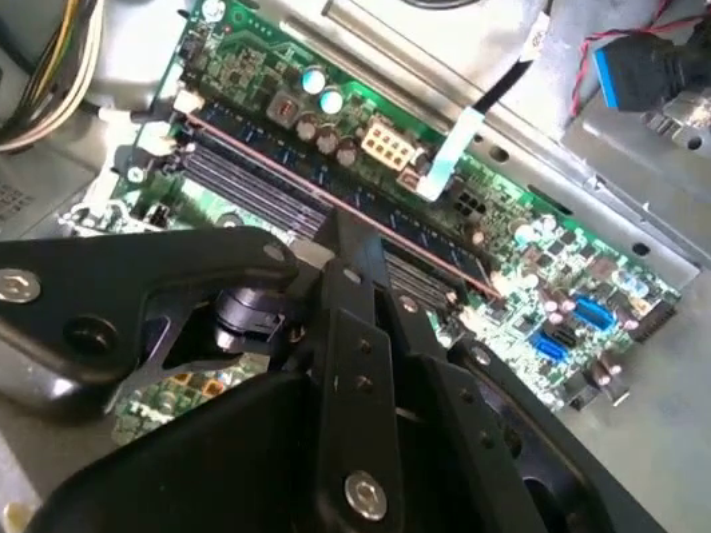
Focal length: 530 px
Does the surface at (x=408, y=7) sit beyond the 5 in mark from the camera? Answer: yes
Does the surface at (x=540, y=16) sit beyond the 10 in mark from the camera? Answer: no
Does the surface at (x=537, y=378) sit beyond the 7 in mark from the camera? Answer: yes
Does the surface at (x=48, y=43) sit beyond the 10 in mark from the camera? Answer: no
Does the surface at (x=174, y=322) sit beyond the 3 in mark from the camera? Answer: yes
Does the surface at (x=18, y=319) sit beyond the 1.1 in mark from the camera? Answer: yes
